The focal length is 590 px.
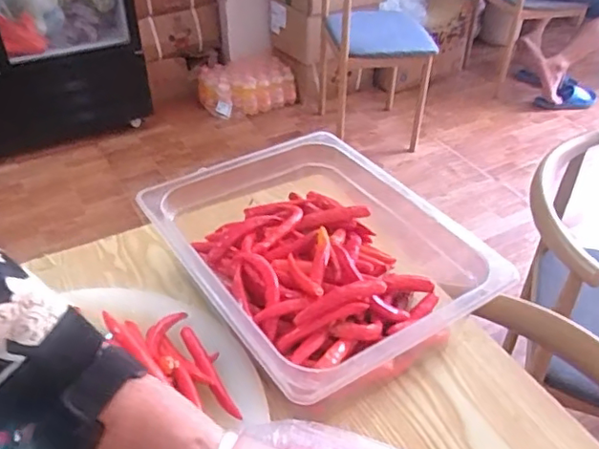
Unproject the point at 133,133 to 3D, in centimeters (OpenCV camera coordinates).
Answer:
(-65.3, -35.9, 230.4)

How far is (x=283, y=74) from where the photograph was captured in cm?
242.3

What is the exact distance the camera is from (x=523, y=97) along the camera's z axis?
2415 mm

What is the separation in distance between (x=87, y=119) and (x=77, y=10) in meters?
0.388

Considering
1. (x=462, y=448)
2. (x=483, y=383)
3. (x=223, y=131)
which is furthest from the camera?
(x=223, y=131)

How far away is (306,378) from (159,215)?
9.76 inches

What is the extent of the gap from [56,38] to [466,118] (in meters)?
1.542

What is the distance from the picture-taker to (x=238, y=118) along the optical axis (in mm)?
2416

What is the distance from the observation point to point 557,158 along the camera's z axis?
41.67 inches

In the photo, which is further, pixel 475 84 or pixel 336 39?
pixel 475 84

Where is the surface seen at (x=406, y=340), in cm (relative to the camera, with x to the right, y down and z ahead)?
(8.8, 9.6, 48.2)

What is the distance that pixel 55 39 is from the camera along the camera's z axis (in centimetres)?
205.4

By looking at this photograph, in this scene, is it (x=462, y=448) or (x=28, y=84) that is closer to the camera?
(x=462, y=448)

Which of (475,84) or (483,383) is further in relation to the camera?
(475,84)

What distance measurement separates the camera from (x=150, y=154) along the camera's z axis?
2.264 m

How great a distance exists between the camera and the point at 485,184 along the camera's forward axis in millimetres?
2092

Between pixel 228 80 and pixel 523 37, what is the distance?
126.7cm

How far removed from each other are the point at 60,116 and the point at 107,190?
375 millimetres

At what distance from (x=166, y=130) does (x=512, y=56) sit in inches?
61.19

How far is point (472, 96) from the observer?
2.414 m

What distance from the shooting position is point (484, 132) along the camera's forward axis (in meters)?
2.257

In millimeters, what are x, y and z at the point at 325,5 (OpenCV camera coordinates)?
(95, -807, 2154)

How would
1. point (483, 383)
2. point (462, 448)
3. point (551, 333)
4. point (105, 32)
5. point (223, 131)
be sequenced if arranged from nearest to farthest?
point (462, 448) < point (483, 383) < point (551, 333) < point (105, 32) < point (223, 131)
